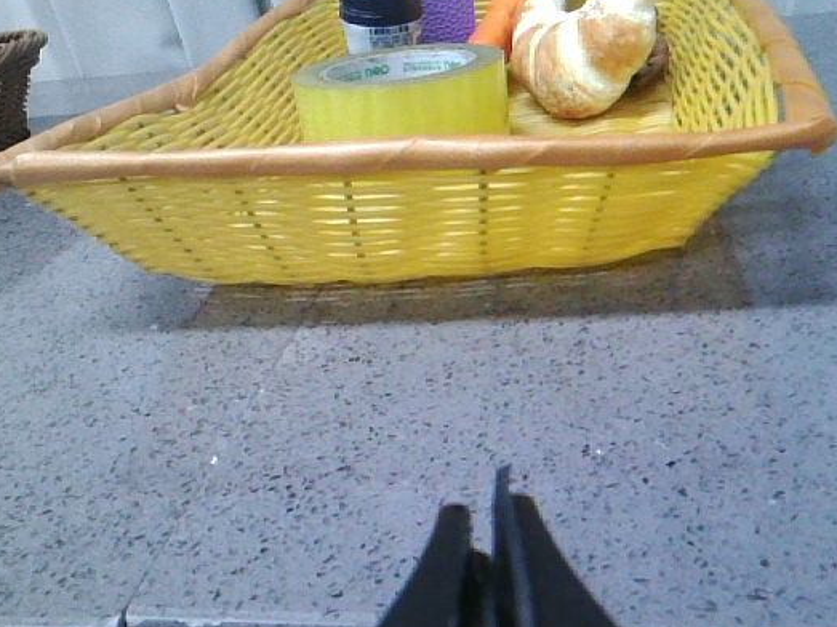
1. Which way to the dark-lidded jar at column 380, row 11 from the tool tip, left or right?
left
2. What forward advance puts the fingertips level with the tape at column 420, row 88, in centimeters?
28.9 cm
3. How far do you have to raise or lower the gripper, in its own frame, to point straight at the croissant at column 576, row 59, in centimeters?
up: 6.6 cm
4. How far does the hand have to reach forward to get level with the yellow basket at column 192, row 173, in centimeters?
16.6 cm
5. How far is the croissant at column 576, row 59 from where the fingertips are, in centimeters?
38.1 cm
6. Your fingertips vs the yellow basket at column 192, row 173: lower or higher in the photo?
lower
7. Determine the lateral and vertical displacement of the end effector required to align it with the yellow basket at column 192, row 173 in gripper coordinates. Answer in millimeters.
left: 97 mm; up: 32 mm
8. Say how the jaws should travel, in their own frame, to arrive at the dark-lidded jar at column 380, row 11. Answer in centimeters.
left: 5.9 cm; up: 9.1 cm; forward: 38.5 cm
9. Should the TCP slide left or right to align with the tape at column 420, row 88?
left
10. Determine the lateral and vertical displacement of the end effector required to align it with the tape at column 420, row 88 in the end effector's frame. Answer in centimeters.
left: 3.0 cm; up: 5.4 cm
